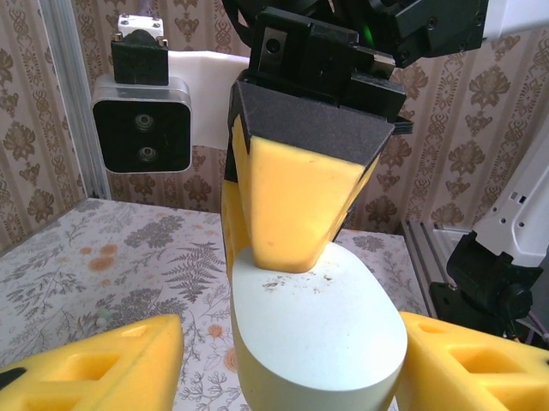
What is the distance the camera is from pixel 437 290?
526mm

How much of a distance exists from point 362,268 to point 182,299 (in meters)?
0.45

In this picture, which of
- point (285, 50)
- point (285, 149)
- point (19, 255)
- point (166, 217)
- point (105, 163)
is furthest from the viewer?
point (166, 217)

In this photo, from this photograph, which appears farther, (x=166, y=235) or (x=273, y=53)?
(x=166, y=235)

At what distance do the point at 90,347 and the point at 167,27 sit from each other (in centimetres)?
70.1

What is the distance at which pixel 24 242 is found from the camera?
1.975 ft

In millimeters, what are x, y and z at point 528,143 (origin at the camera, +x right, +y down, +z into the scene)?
(478, -119, 628)

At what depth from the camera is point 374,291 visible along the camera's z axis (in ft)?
0.28

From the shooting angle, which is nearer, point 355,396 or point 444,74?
point 355,396

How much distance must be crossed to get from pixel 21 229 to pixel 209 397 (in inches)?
20.84

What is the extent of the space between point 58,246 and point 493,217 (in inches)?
26.90

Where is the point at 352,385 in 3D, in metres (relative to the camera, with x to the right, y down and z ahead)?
(0.014, 0.034, 0.062)

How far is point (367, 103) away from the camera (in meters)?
0.13

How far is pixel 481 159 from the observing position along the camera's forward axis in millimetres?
655

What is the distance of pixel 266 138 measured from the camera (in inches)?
3.91

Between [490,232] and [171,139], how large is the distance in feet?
1.25

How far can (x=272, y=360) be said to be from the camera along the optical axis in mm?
65

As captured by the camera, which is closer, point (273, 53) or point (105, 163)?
point (273, 53)

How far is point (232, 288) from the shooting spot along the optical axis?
0.08 meters

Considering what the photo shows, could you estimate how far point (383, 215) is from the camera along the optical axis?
0.74 meters

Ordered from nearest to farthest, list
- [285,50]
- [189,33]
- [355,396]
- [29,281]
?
1. [355,396]
2. [285,50]
3. [29,281]
4. [189,33]

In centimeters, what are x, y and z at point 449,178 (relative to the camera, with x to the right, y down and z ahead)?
(35.4, -5.7, 68.1)

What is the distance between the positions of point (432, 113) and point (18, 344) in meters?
0.74
